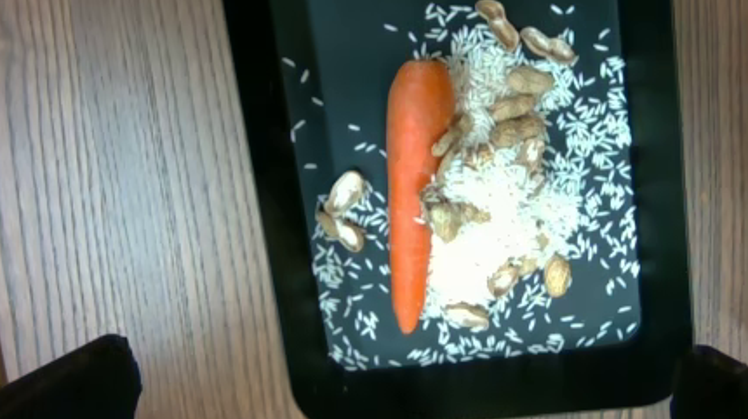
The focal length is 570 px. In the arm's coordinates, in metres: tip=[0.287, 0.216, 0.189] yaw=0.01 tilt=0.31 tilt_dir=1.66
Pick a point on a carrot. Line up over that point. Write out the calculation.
Carrot: at (423, 96)
Going straight down, the gripper lands at: (415, 190)
Error right in the image ≈ 0.002 m
Error up in the image ≈ 0.043 m
Image right, in the arm's axes = (cos(yaw), sin(yaw)) = (cos(0.01), sin(0.01)) = (1.000, 0.010)
Image up, in the arm's axes = (-sin(yaw), cos(yaw)) = (-0.010, 1.000)
Move = error right * image right + error up * image up = 0.002 * (1.000, 0.010) + 0.043 * (-0.010, 1.000) = (0.002, 0.043) m
Target = tip + move = (0.287, 0.216) + (0.002, 0.043) = (0.289, 0.259) m
Distance to move = sqrt(0.002^2 + 0.043^2) = 0.043 m
Lined up already (within 0.02 m)? 0.043 >= 0.02, so no
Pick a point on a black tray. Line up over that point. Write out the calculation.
Black tray: at (611, 376)
Going straight down, the gripper lands at: (415, 190)
Error right in the image ≈ 0.103 m
Error up in the image ≈ -0.102 m
Image right, in the arm's axes = (cos(yaw), sin(yaw)) = (cos(0.01), sin(0.01)) = (1.000, 0.010)
Image up, in the arm's axes = (-sin(yaw), cos(yaw)) = (-0.010, 1.000)
Move = error right * image right + error up * image up = 0.103 * (1.000, 0.010) + (-0.102) * (-0.010, 1.000) = (0.104, -0.101) m
Target = tip + move = (0.287, 0.216) + (0.104, -0.101) = (0.391, 0.115) m
Distance to move = sqrt(0.104^2 + (-0.101)^2) = 0.145 m
Lined up already (within 0.02 m)? 0.145 >= 0.02, so no
